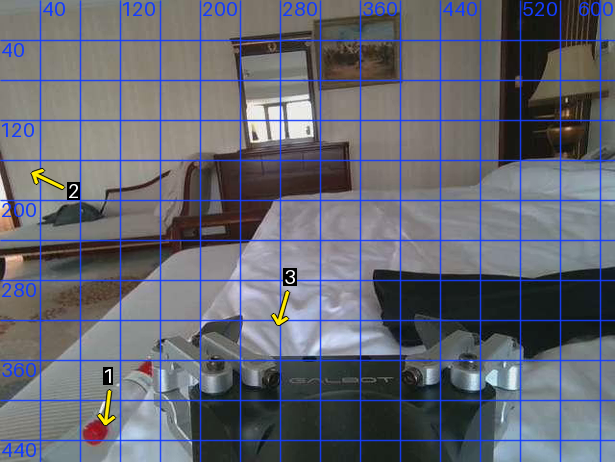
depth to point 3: 0.54m
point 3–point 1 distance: 0.31m
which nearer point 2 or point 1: point 1
